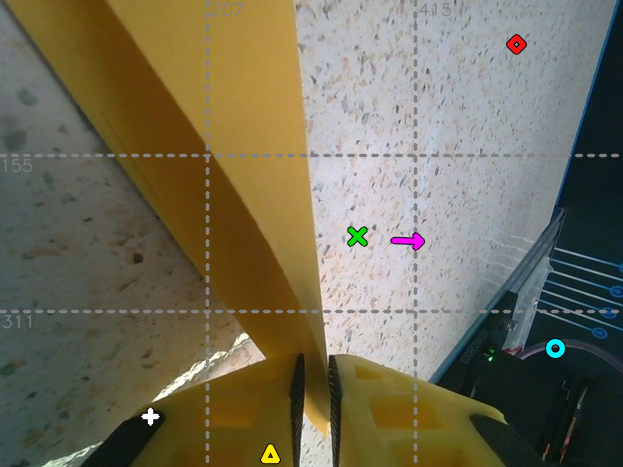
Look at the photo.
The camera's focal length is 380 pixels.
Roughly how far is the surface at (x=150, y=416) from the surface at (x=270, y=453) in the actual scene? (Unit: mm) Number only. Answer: 22
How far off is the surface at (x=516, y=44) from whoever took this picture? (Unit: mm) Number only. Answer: 187
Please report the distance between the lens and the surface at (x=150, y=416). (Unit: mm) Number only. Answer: 61
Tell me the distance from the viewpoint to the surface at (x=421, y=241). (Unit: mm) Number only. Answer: 171
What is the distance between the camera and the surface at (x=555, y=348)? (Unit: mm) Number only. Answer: 353
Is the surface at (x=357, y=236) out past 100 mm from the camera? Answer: yes
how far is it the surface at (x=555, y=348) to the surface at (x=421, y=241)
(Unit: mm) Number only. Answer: 276
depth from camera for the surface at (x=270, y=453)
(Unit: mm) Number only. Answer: 53
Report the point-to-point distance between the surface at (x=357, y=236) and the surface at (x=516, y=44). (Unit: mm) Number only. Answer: 141
